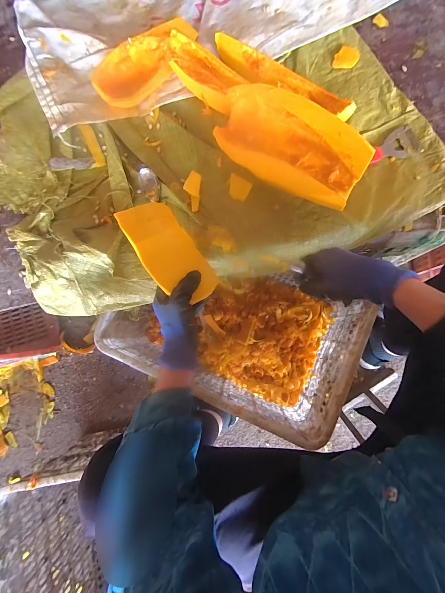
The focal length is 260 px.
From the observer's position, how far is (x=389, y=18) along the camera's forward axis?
0.53m

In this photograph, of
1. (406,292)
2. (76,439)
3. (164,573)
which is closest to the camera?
(164,573)

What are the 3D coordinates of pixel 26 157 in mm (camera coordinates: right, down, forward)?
(-397, -283, 534)

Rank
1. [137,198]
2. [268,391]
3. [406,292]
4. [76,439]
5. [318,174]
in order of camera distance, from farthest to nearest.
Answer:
[76,439]
[268,391]
[137,198]
[318,174]
[406,292]

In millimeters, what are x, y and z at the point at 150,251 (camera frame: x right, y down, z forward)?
(-108, -66, 393)

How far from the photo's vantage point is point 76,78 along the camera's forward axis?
0.55 m

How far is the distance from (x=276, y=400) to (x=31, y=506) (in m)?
0.65

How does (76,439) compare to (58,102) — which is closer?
(58,102)

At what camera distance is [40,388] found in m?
0.88

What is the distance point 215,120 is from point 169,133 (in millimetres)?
95

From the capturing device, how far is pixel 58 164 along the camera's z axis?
20.92 inches

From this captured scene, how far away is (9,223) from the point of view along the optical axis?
54.2 cm

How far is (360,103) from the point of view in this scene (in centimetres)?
51.3

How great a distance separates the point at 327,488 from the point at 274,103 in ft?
1.86

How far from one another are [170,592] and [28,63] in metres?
0.85

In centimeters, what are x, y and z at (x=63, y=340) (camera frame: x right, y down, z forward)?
(-54.1, 14.9, 89.7)

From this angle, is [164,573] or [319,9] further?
[319,9]

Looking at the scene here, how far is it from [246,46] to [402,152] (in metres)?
0.36

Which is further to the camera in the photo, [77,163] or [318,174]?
[77,163]

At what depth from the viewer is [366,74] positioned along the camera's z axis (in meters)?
0.52

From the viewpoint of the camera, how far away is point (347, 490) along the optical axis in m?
0.29

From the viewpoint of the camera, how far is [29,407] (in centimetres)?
89.0

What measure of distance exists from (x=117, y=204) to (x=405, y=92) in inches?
24.05
